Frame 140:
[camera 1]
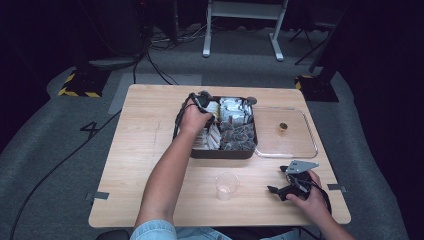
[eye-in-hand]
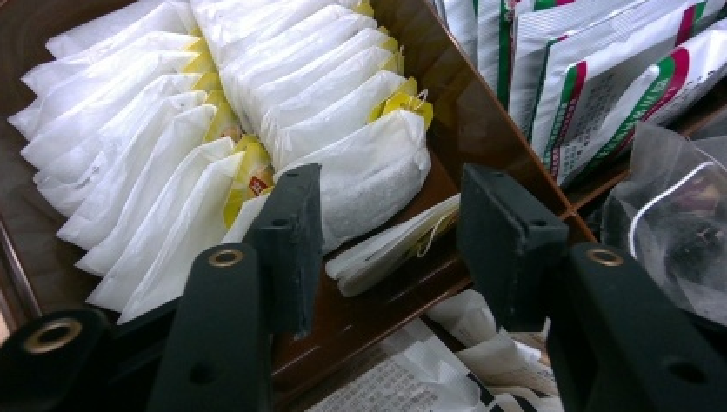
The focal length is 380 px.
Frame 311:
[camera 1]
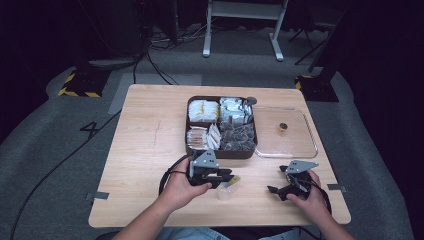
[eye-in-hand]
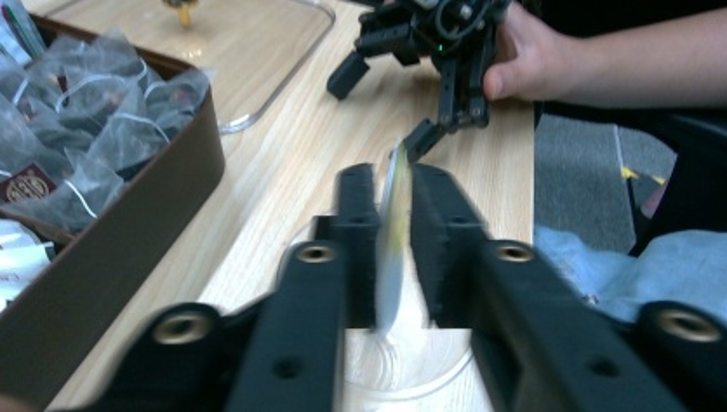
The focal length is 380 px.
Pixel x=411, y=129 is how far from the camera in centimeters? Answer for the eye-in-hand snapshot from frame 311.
32.4 centimetres
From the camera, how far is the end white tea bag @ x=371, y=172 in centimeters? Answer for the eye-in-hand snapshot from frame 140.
13.0 centimetres
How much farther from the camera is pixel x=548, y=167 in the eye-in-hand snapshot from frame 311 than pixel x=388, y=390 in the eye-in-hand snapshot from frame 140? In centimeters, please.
116.6 centimetres
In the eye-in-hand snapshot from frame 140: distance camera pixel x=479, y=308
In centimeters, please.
10.4 centimetres
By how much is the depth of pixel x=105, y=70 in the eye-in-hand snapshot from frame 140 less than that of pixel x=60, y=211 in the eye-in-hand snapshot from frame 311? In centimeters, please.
5.9 centimetres
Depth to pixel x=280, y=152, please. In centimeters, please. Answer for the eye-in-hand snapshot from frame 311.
28.7 centimetres
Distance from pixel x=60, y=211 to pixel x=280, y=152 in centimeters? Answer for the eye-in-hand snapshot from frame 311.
14.6 centimetres
